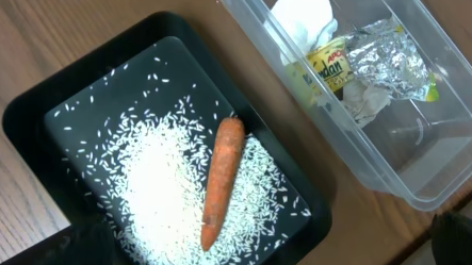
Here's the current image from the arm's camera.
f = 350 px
**Where does the white tissue at (302,9) sit laterally compared with the fingertips? (Unit: cm)**
3.5 cm to the right.

**How far ahead of the fingertips is the white tissue at (302,9), measured along the gripper's pointing direction? (Unit: cm)**
~31.6 cm.

